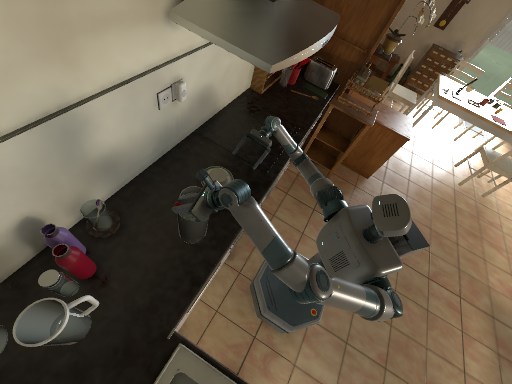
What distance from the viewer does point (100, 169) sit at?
3.186 feet

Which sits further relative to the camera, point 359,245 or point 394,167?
point 394,167

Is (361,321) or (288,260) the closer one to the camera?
(288,260)

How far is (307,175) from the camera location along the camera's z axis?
4.211 ft

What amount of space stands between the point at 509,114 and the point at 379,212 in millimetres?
4403

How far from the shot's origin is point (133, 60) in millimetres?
841

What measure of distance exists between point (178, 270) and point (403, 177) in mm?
3315

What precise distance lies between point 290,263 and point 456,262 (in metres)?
3.001

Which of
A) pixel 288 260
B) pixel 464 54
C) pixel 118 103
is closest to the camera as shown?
pixel 288 260

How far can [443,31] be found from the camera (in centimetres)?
417.0

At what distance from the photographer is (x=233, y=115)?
1.674 meters

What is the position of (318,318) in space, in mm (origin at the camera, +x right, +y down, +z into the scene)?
(450, 910, 1647)

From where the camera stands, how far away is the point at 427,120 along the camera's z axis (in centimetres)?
436.2

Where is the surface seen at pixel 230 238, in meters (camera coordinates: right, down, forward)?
(-0.128, 0.233, 1.146)

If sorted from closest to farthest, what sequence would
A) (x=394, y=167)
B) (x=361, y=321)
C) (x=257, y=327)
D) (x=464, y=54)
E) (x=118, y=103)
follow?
1. (x=118, y=103)
2. (x=257, y=327)
3. (x=361, y=321)
4. (x=394, y=167)
5. (x=464, y=54)

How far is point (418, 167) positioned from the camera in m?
3.433

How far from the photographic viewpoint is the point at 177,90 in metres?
1.095

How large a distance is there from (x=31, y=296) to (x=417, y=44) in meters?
6.273

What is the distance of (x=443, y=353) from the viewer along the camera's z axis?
197.9 centimetres

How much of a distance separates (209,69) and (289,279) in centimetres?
119.2

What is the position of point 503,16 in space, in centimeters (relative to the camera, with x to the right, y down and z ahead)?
(404.0, -286.4, 373.6)

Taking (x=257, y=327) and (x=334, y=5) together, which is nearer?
(x=257, y=327)

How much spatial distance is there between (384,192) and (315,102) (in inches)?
64.81
